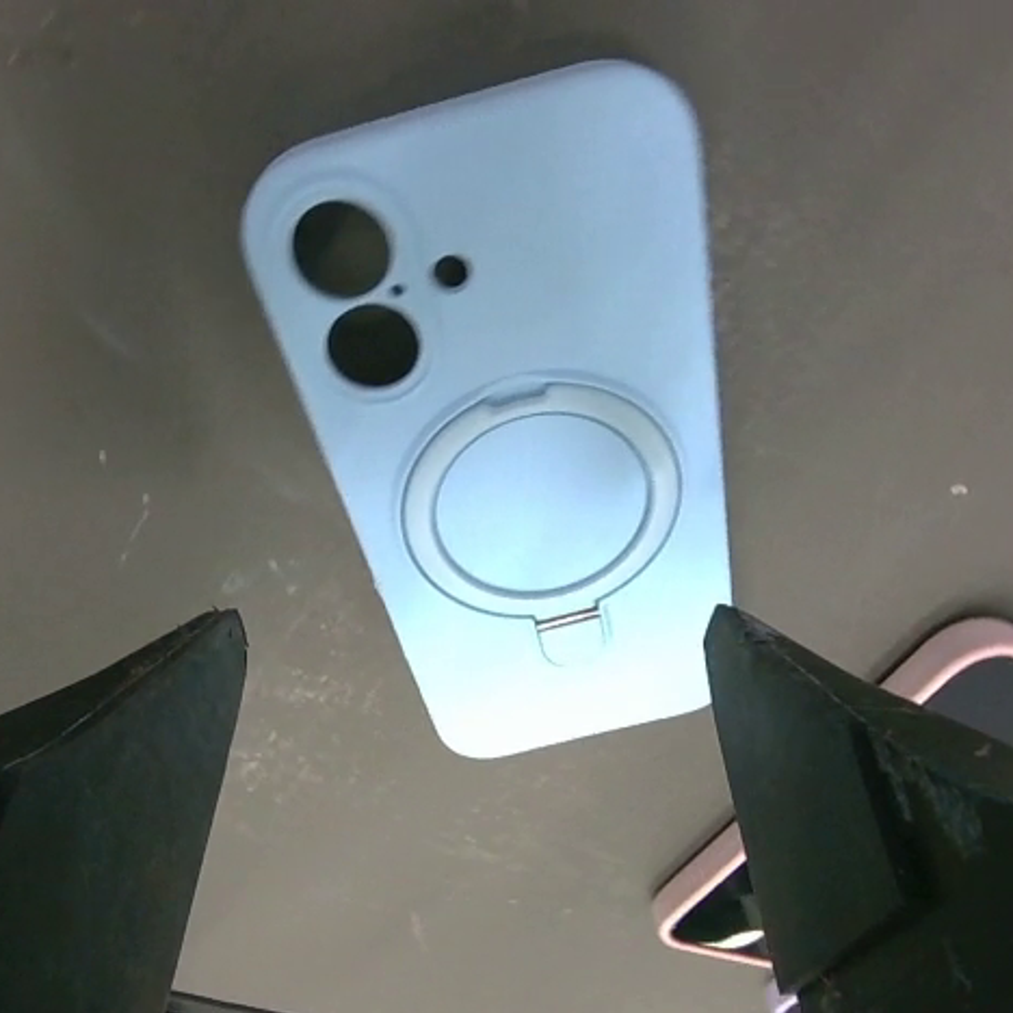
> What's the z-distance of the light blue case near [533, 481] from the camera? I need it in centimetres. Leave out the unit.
17.1
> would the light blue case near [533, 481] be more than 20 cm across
No.
